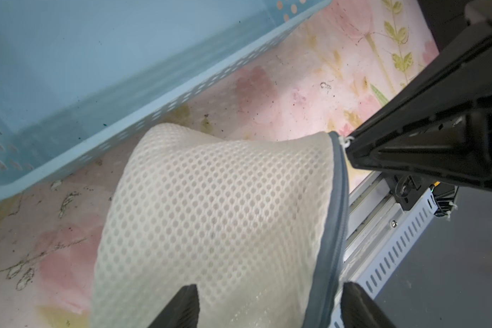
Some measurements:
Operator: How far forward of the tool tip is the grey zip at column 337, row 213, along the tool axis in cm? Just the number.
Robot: 2.4
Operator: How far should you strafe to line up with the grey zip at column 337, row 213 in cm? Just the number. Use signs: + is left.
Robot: -3.0
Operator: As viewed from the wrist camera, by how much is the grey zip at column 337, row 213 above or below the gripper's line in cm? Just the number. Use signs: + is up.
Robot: 2.1
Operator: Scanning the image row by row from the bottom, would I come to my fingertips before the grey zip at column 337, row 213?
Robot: yes
